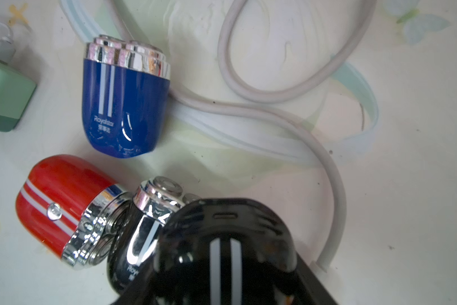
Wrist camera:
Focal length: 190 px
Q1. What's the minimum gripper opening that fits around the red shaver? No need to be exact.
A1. 0.07 m

